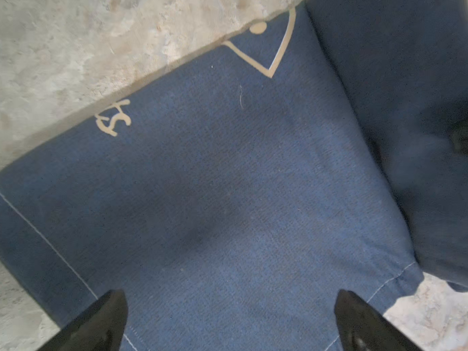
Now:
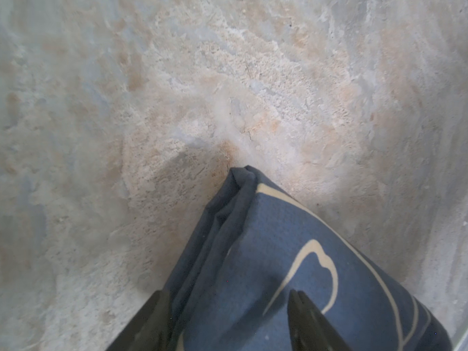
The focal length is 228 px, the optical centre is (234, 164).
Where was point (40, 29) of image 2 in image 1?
out of view
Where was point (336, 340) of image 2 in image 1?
on the gripper
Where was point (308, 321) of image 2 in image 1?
on the gripper
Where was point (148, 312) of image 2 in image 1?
on the gripper
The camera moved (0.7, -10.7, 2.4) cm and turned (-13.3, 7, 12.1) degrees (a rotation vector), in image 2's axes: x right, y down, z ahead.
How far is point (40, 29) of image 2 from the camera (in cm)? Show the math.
Same point in image 1: out of view, so can't triangulate
Depth ~ 9.2 cm
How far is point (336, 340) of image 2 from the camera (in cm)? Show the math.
Same point in image 1: it moves with the camera, so can't triangulate
Depth ~ 6.5 cm
